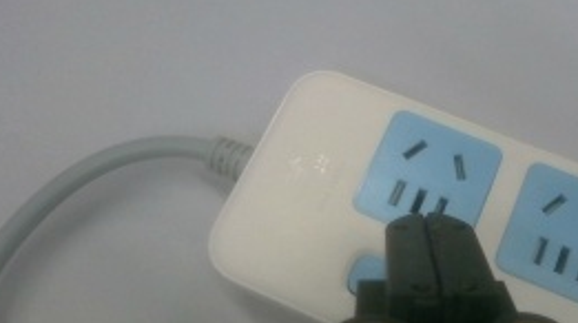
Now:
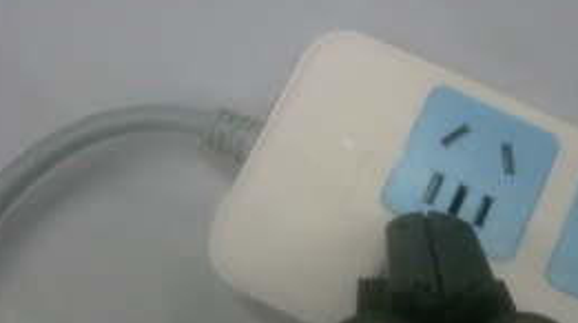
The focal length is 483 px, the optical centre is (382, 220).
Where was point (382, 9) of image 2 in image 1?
[357, 56]
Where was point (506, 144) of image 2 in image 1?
[457, 156]
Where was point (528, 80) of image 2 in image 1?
[484, 110]
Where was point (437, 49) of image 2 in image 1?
[405, 87]
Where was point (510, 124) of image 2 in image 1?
[461, 140]
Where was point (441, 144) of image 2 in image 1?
[403, 157]
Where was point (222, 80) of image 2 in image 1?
[222, 118]
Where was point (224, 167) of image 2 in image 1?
[221, 185]
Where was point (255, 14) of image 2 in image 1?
[251, 63]
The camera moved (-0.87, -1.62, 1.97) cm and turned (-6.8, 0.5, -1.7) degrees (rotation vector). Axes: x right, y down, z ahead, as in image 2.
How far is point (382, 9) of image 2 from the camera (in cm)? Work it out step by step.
Match in image 1: (357, 56)
Lens distortion: small
Without the rotation = (357, 56) rotated by (6.8, -0.5, 1.7) degrees = (357, -12)
Shift in x = 357 - 382 = -25 px
Pixels from centre = 357 - 382 = -25 px
Depth = (focal length * move right - pixels from centre * move ahead) / shift = (483 * (-0.87) - (-25) * 1.97) / (-25) = (-420.21 - (-49.25)) / (-25) = -370.96 / (-25) = 14.8 cm
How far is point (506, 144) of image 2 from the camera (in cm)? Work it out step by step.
Match in image 1: (457, 156)
Lens distortion: small
Without the rotation = (457, 156) rotated by (6.8, -0.5, 1.7) degrees = (457, 99)
Shift in x = 457 - 506 = -49 px
Pixels from centre = 457 - 382 = 75 px
Depth = (focal length * move right - pixels from centre * move ahead) / shift = (483 * (-0.87) - 75 * 1.97) / (-49) = (-420.21 - 147.75) / (-49) = -567.96 / (-49) = 11.6 cm
